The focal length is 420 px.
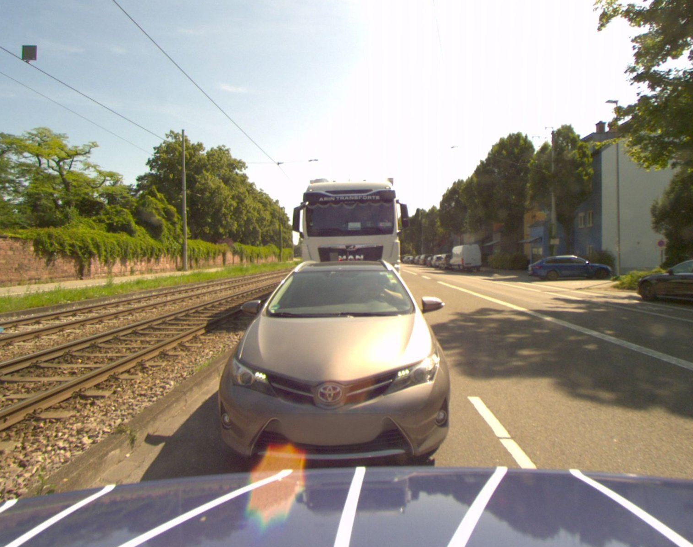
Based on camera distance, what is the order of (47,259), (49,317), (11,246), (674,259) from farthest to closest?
(674,259) → (47,259) → (11,246) → (49,317)

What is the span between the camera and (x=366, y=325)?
3.91m

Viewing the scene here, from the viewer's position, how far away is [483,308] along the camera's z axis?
12.1 metres

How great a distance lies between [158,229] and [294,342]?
99.7 ft

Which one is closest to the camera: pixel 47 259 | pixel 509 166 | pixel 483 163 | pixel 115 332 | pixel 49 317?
pixel 115 332

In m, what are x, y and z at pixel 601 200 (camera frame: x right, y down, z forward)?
(19.12, -5.45, 30.31)

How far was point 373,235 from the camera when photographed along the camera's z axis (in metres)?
10.1

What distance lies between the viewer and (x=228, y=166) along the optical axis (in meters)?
62.2

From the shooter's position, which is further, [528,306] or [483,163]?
[483,163]

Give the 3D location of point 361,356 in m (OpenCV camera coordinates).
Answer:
(0.12, 0.63, 3.20)

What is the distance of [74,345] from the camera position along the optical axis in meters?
8.25

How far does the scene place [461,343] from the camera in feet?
24.6

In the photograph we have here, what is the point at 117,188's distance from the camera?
45.2 metres

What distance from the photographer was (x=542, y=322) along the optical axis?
943 cm

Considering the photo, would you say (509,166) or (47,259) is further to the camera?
(509,166)

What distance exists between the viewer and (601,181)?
3034cm

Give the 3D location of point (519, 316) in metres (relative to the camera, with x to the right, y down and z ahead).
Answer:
(4.35, 1.07, 10.30)

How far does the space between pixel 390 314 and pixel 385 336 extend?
1.06 meters

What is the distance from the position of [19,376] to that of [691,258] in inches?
1013

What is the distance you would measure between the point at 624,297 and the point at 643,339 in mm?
9769

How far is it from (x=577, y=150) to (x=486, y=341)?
2749 centimetres

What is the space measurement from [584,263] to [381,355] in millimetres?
25563

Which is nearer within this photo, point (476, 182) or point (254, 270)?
point (254, 270)
